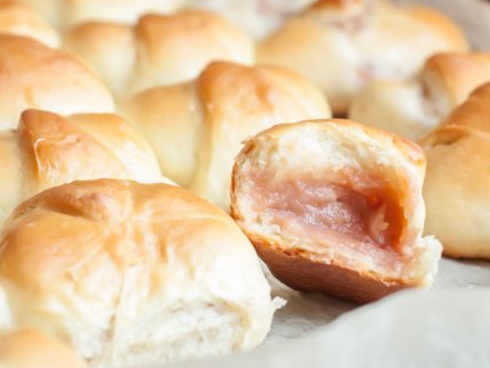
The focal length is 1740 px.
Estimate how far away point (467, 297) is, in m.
0.50
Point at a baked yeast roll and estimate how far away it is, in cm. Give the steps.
Position in the image: (357, 44)
Endpoints: (258, 53), (461, 32)
Size in the image = √((461 − 258)² + (53 − 32)²) = 204 px
True size ≈ 8.3 cm
Distance = focal length × true size ÷ size in the image = 1740 × 8.3 ÷ 204 = 70.8 cm
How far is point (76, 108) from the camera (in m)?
0.60
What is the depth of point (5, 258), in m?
0.50
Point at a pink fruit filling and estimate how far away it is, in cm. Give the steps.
Position in the image: (336, 210)
Endpoints: (255, 193), (403, 223)
Size in the image = √((403 − 255)² + (223 − 193)²) = 151 px
True size ≈ 4.8 cm
Distance = focal length × true size ÷ size in the image = 1740 × 4.8 ÷ 151 = 55.3 cm
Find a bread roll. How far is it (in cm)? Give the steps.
Position in the image: (217, 119)
Endpoints: (153, 145), (314, 87)
Size in the image = √((314 − 153)² + (145 − 87)²) = 171 px
True size ≈ 6.1 cm
Distance = focal length × true size ÷ size in the image = 1740 × 6.1 ÷ 171 = 62.1 cm
